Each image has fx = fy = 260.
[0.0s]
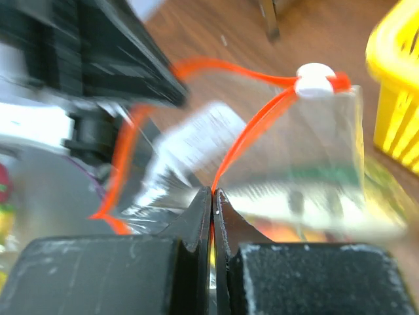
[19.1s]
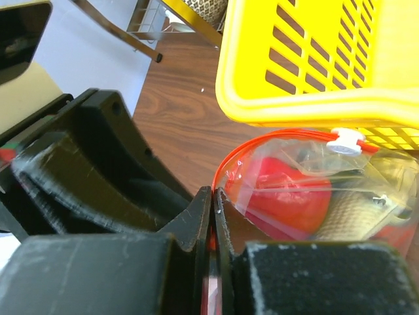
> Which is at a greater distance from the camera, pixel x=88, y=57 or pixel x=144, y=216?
pixel x=88, y=57
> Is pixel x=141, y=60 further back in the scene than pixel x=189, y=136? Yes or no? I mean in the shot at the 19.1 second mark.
yes
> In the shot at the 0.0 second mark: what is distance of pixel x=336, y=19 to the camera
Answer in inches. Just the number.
17.0
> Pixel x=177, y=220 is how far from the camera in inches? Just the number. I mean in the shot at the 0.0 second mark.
3.7
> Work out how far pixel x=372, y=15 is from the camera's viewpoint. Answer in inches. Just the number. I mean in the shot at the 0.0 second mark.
16.1
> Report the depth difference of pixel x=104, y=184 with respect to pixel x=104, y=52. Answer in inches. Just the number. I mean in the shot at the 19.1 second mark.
-18.7
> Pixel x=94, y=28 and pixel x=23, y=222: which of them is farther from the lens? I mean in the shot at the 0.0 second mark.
pixel x=23, y=222
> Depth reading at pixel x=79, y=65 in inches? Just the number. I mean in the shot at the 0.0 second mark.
6.2
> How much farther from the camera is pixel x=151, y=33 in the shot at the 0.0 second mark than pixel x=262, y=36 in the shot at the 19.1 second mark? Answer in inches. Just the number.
16.9
